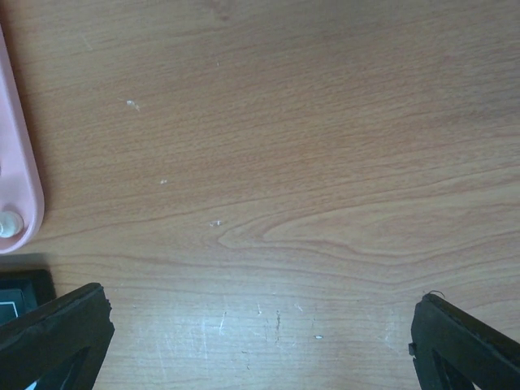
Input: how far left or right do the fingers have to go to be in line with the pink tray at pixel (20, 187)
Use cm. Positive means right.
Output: -15.1
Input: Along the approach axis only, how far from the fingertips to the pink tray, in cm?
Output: 10.3
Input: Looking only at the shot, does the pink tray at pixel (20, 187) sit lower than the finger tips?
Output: no
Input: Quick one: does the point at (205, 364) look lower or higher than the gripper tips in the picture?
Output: lower
